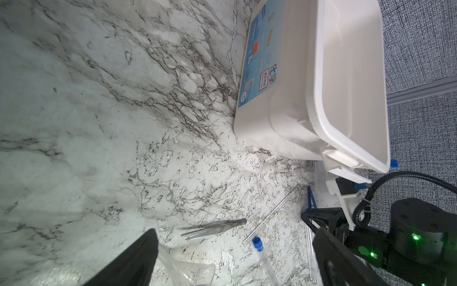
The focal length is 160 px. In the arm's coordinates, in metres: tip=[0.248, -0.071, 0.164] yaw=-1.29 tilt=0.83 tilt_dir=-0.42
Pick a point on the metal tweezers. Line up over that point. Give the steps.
Metal tweezers: pixel (221, 227)
Going straight down, the gripper lands at: (166, 199)
Gap right in the picture: about 0.087 m
Gap up in the picture: about -0.050 m
Picture right, in the arm's axes = (cos(yaw), sin(yaw)) = (cos(-1.29), sin(-1.29)) = (0.277, -0.961)
Picture up, in the arm's axes = (-sin(yaw), cos(yaw)) = (0.961, 0.277)
Move = gap right * picture right + gap up * picture up = 0.087 * (0.277, -0.961) + (-0.050) * (0.961, 0.277) = (-0.024, -0.097) m
Target = tip + move = (0.248, -0.071) + (-0.024, -0.097) = (0.224, -0.168) m
Length of the move = sqrt((-0.024)^2 + (-0.097)^2) = 0.100 m
Lined up already (within 0.02 m)? 0.100 >= 0.02, so no
